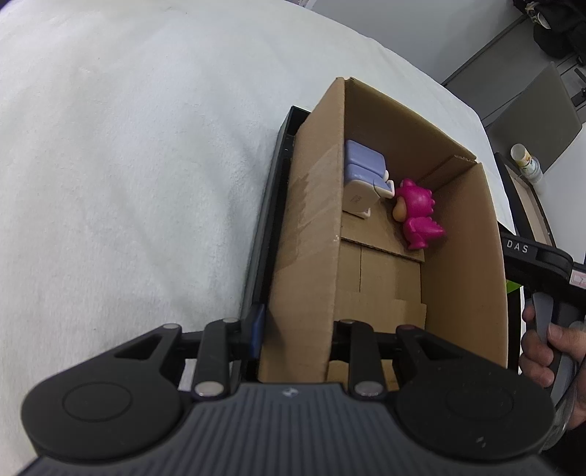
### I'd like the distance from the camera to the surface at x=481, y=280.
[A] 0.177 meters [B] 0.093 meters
[A]

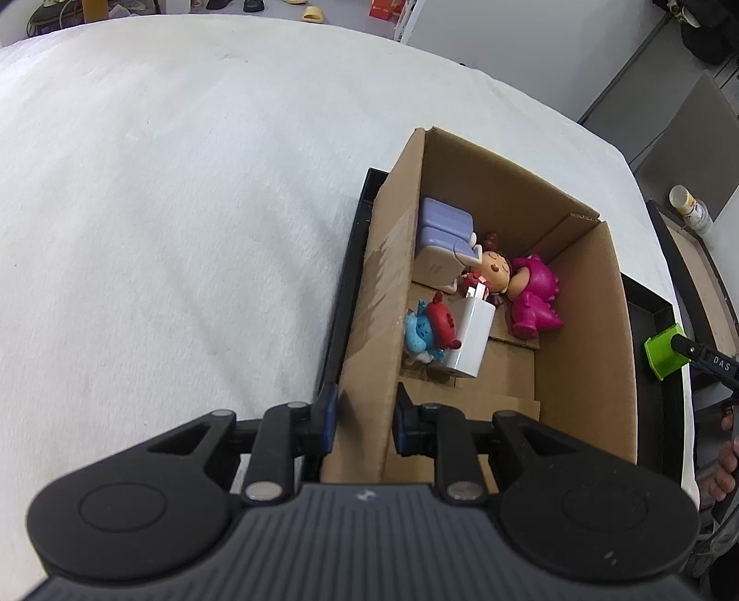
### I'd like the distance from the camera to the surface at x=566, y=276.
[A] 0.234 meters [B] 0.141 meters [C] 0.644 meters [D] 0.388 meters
[A]

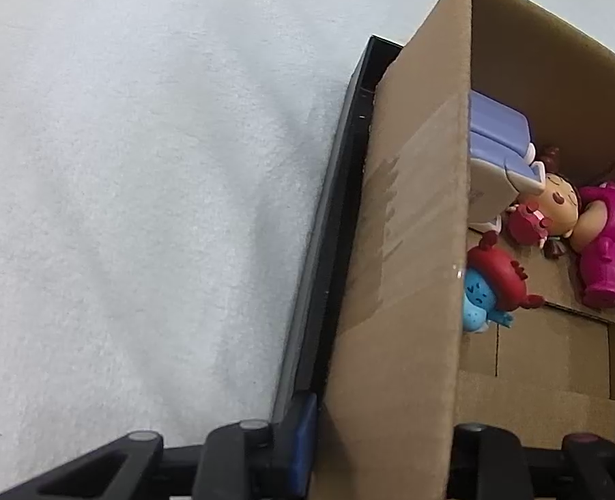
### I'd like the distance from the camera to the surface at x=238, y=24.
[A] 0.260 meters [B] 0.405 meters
[A]

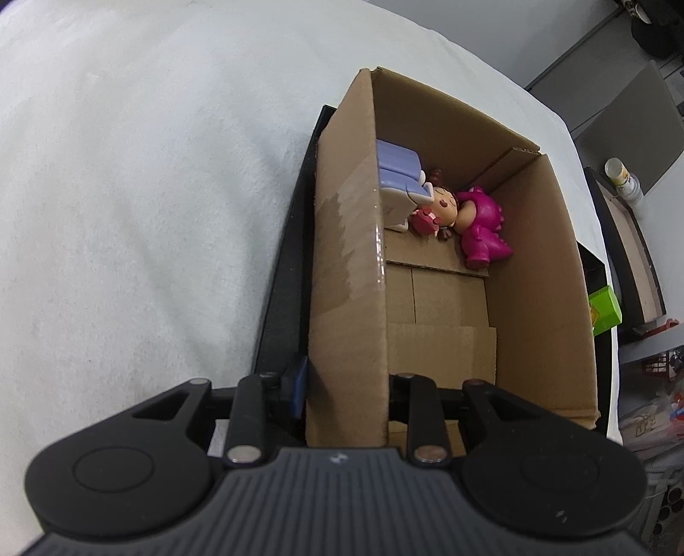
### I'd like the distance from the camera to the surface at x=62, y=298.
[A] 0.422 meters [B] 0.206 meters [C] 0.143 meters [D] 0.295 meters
[C]

